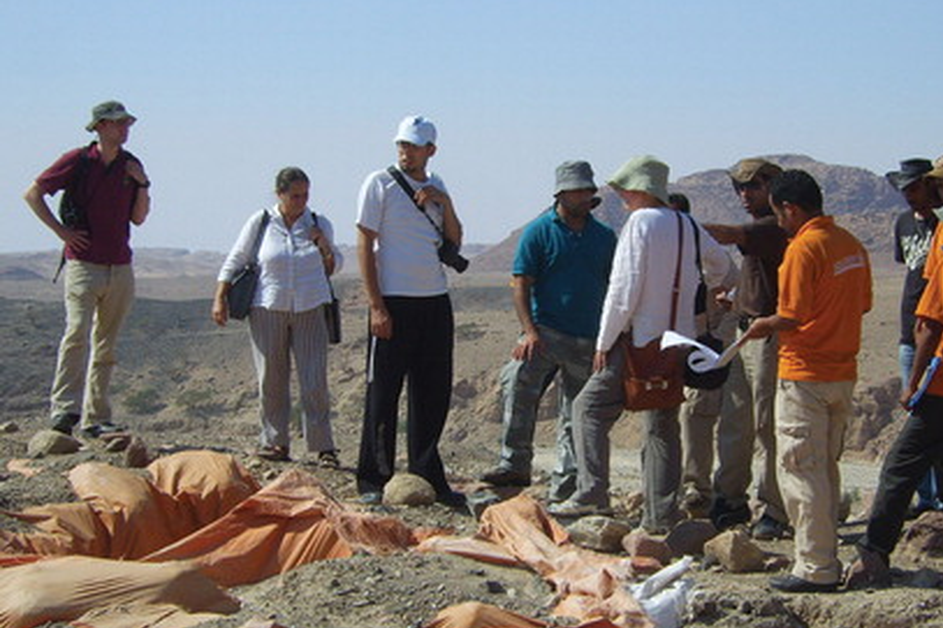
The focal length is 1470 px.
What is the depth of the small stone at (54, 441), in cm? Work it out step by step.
Edge pixels: (27, 448), (82, 443)
Real size ~ 34.8 cm
Apparent size = sqrt((82 - 27)**2 + (448 - 443)**2) = 55 px
Depth = focal length * real size / apparent size = 1470 * 34.8 / 55 = 930.1 cm
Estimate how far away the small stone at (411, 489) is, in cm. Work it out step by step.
Edge pixels: (382, 493), (434, 493)
Real size ~ 29.4 cm
Apparent size = 434 - 382 = 52 px
Depth = focal length * real size / apparent size = 1470 * 29.4 / 52 = 831.1 cm
